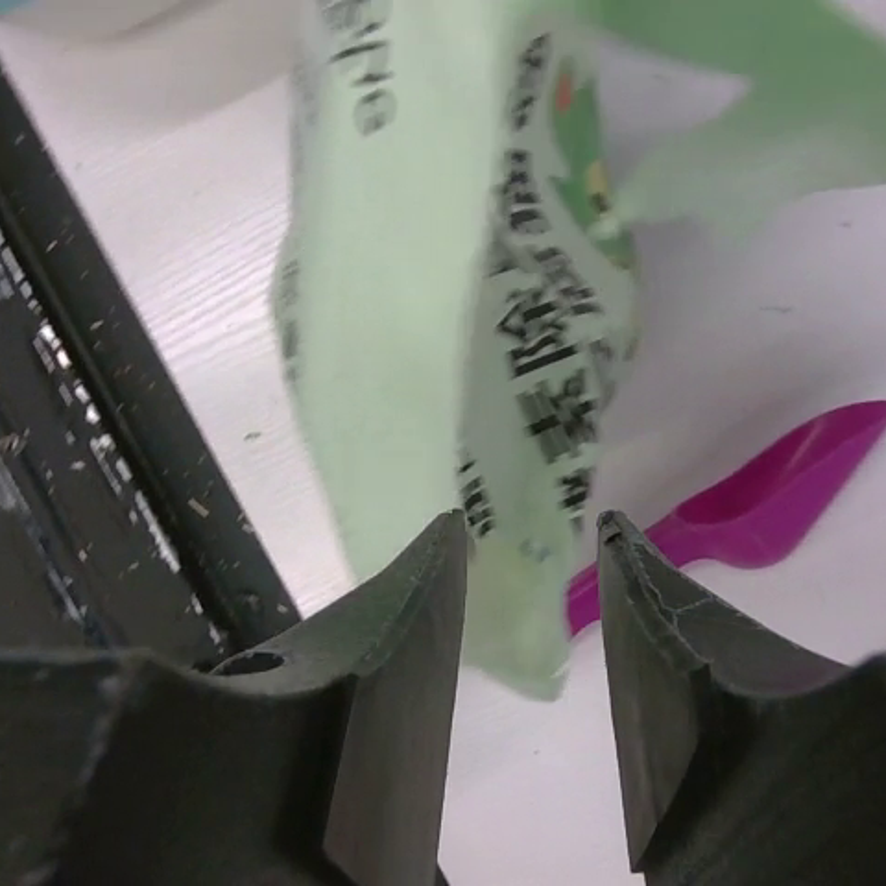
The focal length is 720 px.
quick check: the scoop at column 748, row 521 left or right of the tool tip right
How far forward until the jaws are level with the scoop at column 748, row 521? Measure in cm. about 10.2 cm
